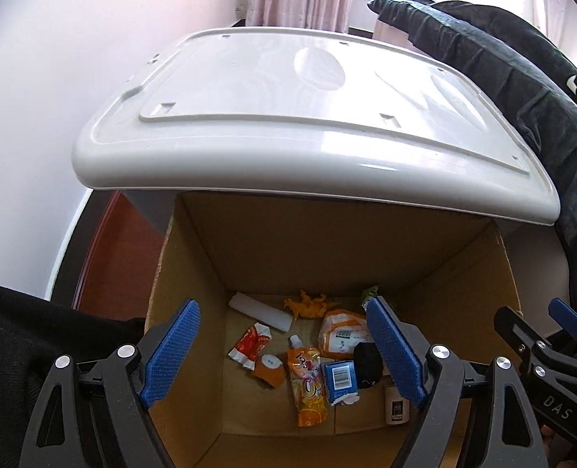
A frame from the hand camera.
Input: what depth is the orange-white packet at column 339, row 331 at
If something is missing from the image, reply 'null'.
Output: Roughly 40.3 cm
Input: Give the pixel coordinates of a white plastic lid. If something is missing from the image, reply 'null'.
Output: column 303, row 113
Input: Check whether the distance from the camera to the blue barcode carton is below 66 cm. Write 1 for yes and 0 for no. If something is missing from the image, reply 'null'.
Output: 1
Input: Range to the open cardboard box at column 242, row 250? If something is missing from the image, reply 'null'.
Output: Roughly 30.0 cm
